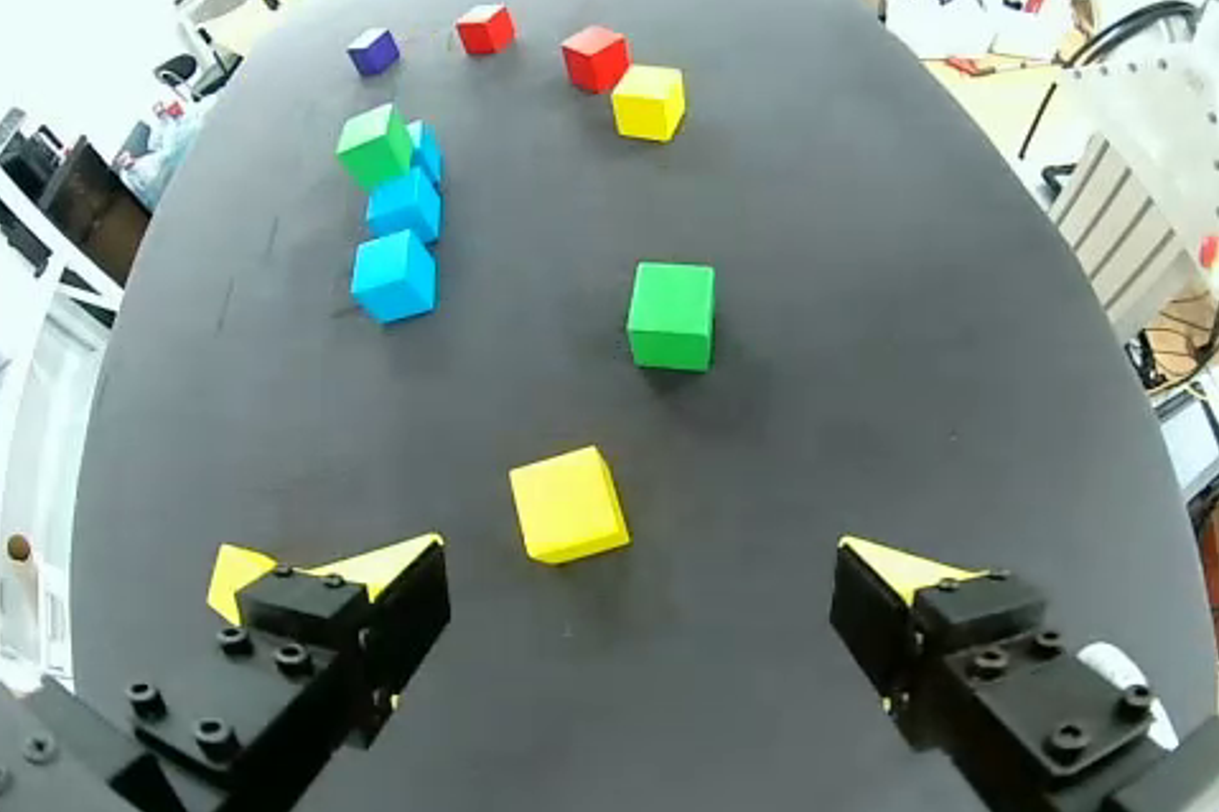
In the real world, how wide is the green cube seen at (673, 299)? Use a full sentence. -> The breadth of the green cube seen at (673, 299) is about 2.9cm.
